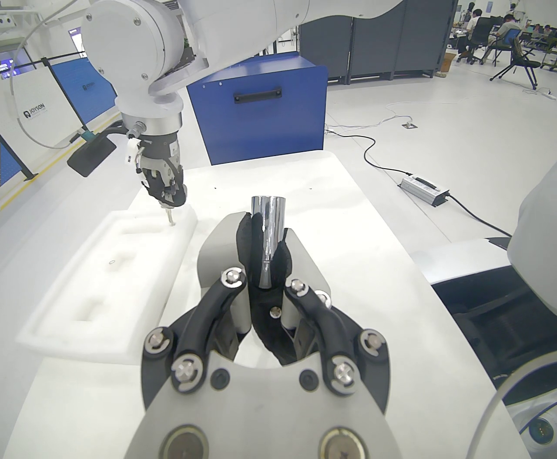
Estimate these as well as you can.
How much distance separates the camera from the spot at pixel 316,165?
A) 59.2 cm B) 28.1 cm
Answer: A
Need depth of the key at 169,218 from the camera.
A) 40.9 cm B) 68.2 cm
Answer: A
What's the camera's distance to the spot at pixel 263,119?
A) 168.7 cm B) 40.1 cm C) 104.5 cm D) 64.7 cm
Answer: D
The power brick at 424,190 — depth?
A) 254.9 cm B) 129.3 cm
Answer: B
Where along the depth axis is the spot at pixel 374,354, counting from the camera?
A) 6.7 cm B) 3.6 cm C) 12.7 cm
Answer: A
Which lies at a shorter distance from the camera: the blue cabinet at 260,108 or the spot at pixel 129,174?
A) the blue cabinet at 260,108 B) the spot at pixel 129,174
Answer: A
How far are the blue cabinet at 260,108 and the key at 169,218 from each other?
A) 11.0 cm B) 89.7 cm C) 44.6 cm D) 22.2 cm
Answer: C
